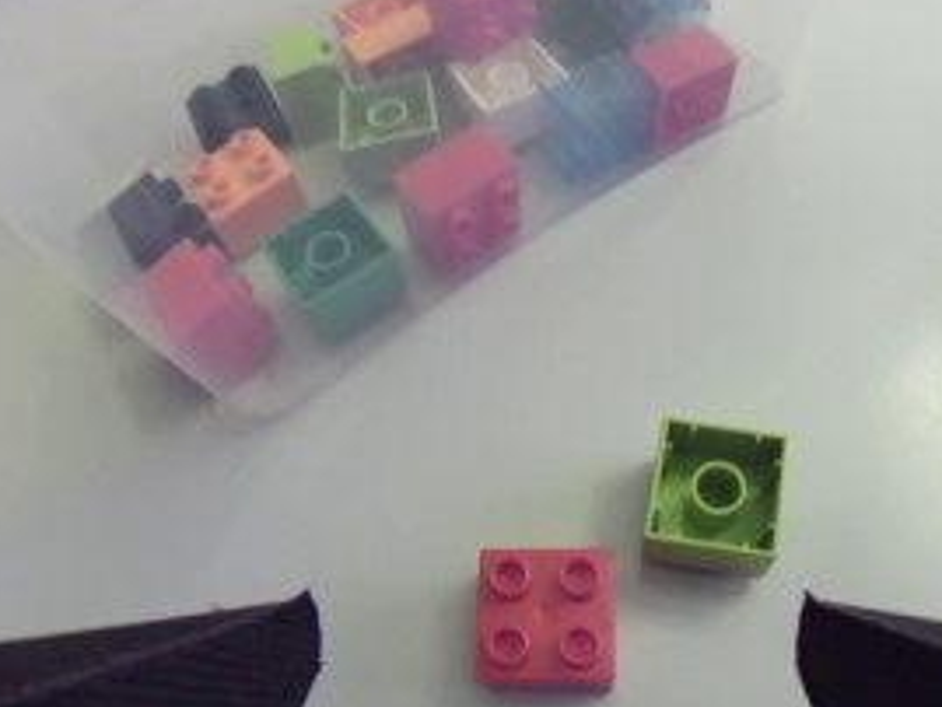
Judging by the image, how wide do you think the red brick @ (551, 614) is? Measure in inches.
1.3in
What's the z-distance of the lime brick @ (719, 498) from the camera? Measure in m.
0.194m
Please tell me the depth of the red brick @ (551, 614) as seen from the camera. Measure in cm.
17.7cm
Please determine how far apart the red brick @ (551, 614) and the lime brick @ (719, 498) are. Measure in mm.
51mm
